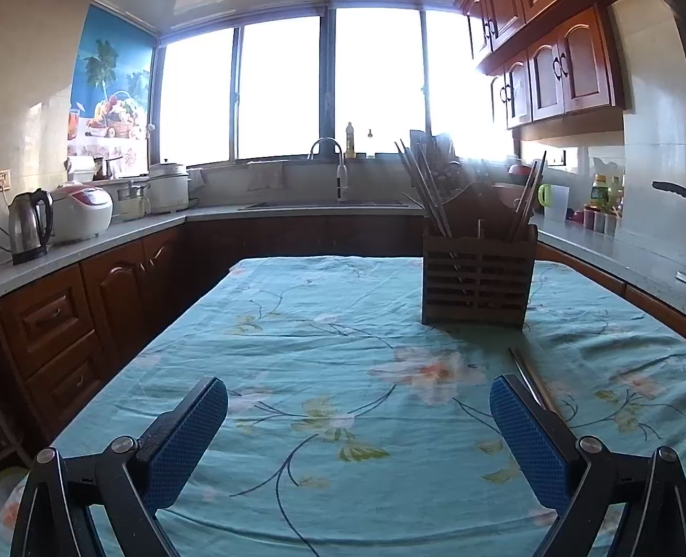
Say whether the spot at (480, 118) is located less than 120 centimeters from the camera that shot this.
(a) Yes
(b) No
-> b
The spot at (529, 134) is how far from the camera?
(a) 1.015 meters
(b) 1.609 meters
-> b
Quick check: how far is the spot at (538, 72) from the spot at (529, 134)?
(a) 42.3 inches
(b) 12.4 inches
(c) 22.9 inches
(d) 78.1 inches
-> c
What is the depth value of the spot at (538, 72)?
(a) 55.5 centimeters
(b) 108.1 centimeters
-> b
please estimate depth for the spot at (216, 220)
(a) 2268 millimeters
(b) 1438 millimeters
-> b
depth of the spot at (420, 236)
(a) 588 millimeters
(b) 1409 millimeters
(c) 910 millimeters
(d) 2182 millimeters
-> b
